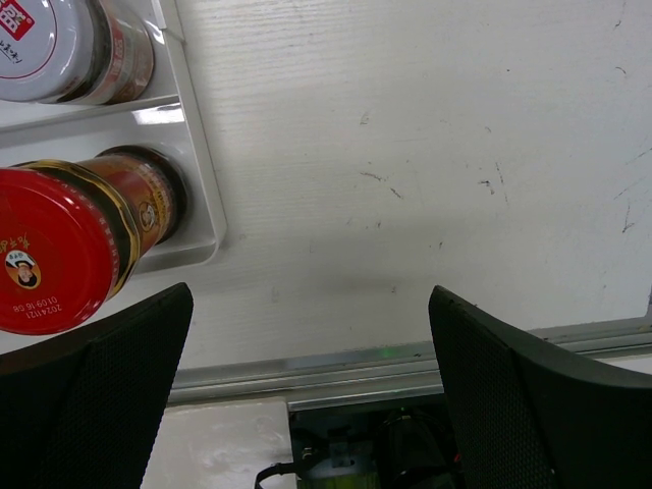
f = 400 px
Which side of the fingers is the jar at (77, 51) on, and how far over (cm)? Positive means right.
-9.7

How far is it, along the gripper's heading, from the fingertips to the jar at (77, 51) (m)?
0.084

